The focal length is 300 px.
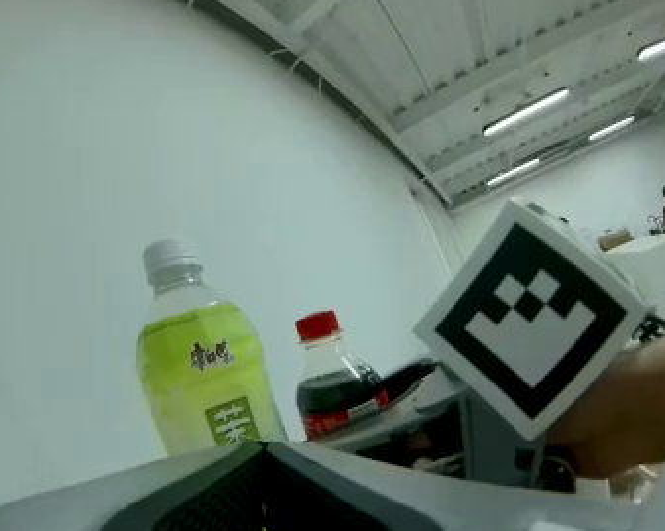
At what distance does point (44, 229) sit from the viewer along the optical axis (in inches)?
12.96

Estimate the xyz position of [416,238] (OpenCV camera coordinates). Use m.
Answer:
(0.734, -0.236, 2.659)

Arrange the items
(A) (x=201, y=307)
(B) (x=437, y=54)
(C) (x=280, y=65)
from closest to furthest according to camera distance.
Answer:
(A) (x=201, y=307) → (C) (x=280, y=65) → (B) (x=437, y=54)

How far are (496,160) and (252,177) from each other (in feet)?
19.833

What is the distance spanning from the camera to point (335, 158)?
5.581 feet

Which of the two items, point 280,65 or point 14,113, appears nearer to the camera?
point 14,113

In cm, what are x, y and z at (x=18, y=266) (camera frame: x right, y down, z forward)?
(-43.8, -1.2, 27.8)

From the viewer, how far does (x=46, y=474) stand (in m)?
0.206

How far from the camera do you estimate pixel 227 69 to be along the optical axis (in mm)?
1101

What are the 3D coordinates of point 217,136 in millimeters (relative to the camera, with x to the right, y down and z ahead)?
(-335, -404, 836)

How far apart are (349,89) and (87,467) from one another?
2.557 m

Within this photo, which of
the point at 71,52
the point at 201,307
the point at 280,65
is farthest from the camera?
the point at 280,65

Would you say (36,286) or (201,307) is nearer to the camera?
(201,307)

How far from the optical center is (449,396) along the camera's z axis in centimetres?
12.1

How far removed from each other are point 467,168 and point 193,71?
223.11 inches

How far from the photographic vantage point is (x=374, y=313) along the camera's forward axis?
1289 millimetres

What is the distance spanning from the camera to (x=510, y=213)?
0.107 metres

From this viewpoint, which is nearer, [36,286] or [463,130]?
[36,286]

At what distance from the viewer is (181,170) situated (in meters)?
0.653

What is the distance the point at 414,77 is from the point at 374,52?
24.93 inches

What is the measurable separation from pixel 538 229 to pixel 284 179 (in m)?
1.052

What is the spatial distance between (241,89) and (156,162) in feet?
2.370

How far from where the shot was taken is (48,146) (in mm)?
373
